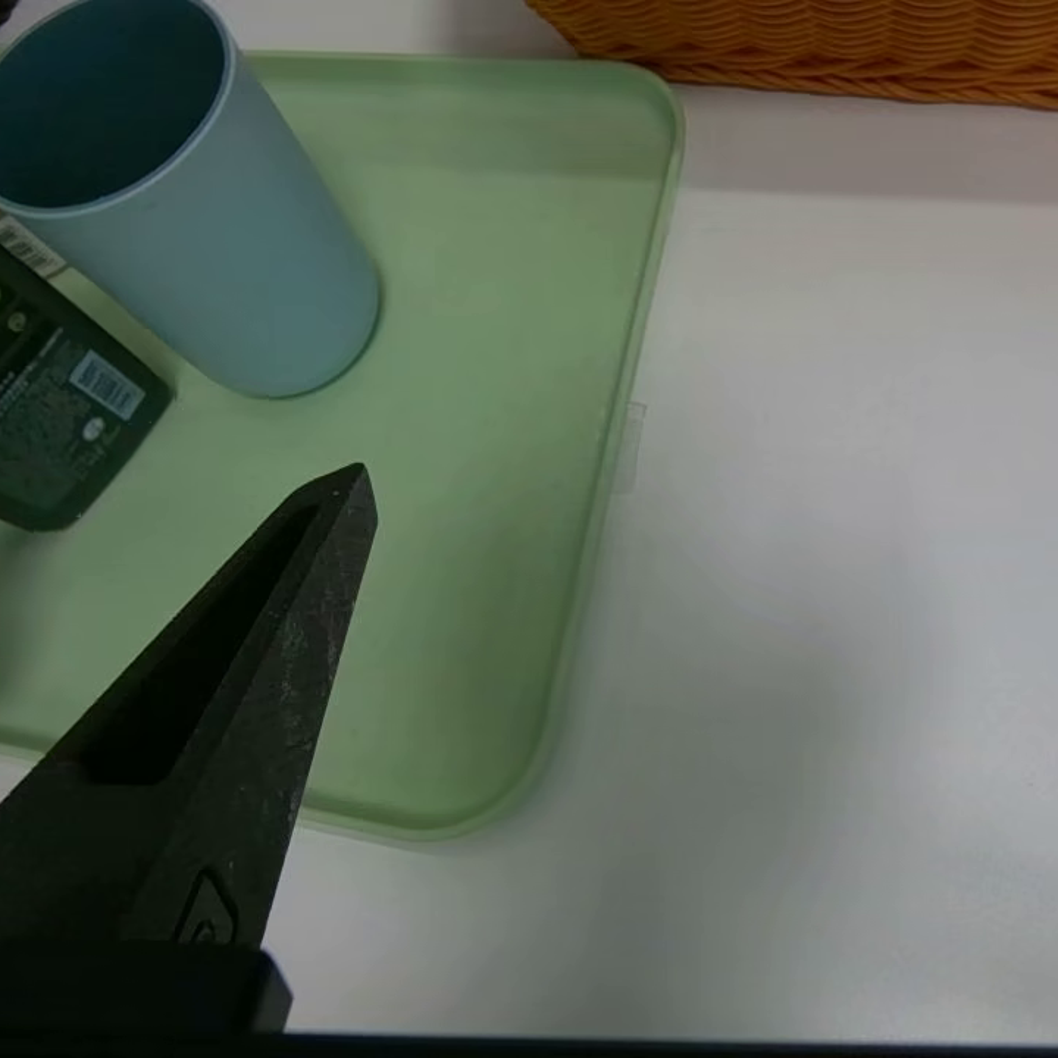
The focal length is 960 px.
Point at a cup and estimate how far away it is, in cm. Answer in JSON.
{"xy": [132, 144], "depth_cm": 27.5}
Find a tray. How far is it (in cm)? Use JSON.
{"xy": [498, 163], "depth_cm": 34.2}
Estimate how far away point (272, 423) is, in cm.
31.7
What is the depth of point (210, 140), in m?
0.224
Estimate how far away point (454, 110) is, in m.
0.354
